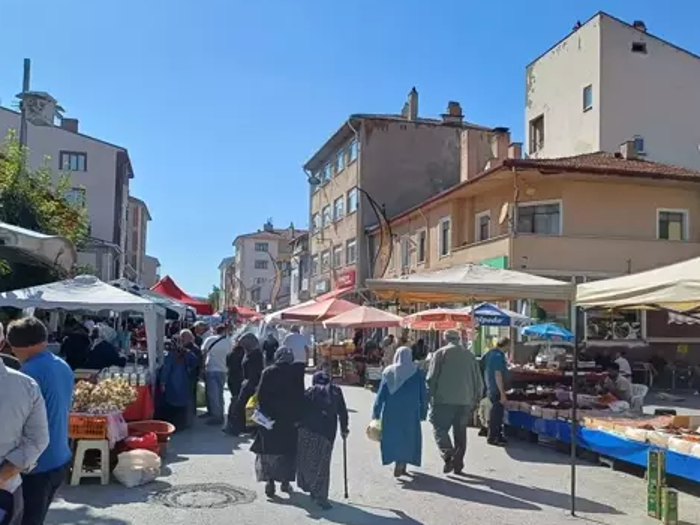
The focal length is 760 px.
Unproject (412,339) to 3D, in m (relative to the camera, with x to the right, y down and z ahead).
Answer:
(2.52, 3.08, 30.29)

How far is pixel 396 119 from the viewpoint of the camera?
38.8m

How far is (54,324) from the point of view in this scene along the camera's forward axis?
2041 cm

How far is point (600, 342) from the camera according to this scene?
77.4 feet

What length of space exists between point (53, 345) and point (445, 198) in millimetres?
17722

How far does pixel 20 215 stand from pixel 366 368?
10981mm

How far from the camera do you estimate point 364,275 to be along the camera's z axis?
126 ft

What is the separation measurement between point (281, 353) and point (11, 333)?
12.0 ft

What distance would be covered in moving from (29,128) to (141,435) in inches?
1500

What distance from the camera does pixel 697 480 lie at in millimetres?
8100

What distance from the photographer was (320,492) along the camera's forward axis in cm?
764

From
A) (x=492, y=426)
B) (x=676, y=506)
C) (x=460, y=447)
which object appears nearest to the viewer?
(x=676, y=506)

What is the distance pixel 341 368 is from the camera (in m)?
24.4

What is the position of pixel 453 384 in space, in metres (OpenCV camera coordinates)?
(1.30, 1.53, 9.50)

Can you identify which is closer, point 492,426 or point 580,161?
point 492,426

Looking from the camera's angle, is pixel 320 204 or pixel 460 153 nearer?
pixel 460 153

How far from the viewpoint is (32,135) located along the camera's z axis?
1722 inches

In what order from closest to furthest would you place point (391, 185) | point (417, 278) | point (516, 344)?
point (417, 278) → point (516, 344) → point (391, 185)

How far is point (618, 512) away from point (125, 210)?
51.1m

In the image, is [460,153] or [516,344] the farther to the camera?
[460,153]

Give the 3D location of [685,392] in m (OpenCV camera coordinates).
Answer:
(9.86, 3.81, 21.92)

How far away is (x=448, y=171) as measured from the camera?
3958 cm

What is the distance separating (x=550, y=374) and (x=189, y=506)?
26.3 feet
